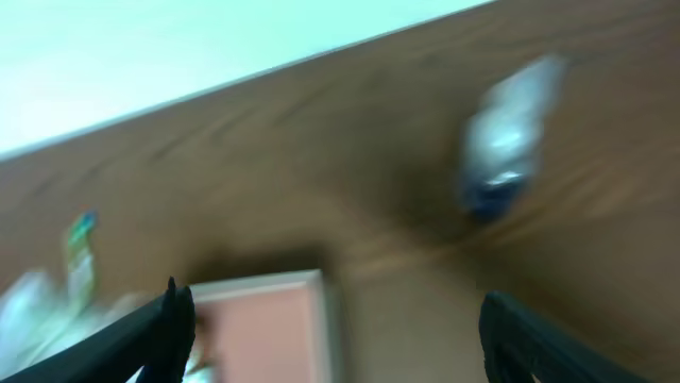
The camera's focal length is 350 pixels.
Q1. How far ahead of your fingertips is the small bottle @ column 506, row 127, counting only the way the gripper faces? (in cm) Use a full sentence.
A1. Moving straight along its axis, the tool tip reaches the level of the small bottle @ column 506, row 127 after 20.3cm.

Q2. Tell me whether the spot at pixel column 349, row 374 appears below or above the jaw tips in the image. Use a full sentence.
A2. In the image, the spot at pixel column 349, row 374 is below the jaw tips.

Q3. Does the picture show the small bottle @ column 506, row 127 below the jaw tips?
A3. No.

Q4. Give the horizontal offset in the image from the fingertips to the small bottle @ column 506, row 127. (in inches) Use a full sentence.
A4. The sideways correction needed to align the end effector with the small bottle @ column 506, row 127 is 5.3in to the right.

